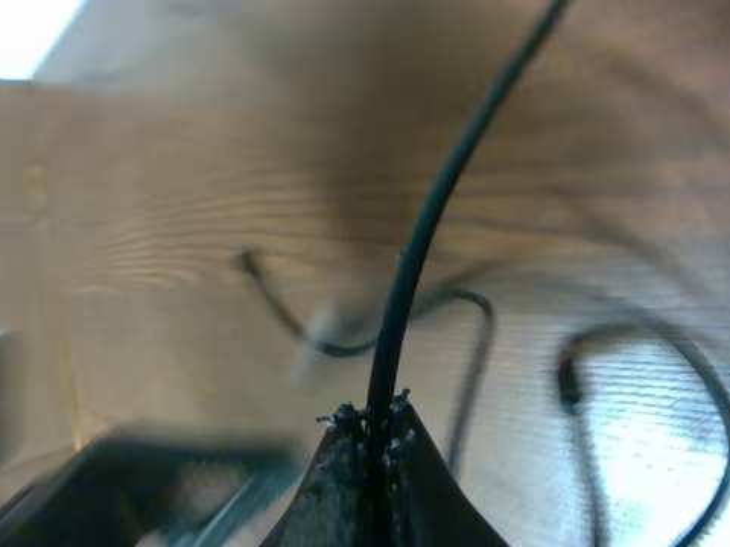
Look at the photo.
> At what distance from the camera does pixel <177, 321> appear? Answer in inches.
19.8 in
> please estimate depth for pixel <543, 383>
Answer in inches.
9.3 in
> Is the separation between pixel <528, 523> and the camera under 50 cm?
Yes
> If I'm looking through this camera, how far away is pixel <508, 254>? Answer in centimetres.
24.0 cm
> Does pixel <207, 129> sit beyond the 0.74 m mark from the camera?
No
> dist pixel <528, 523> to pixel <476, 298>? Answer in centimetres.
11.8 cm
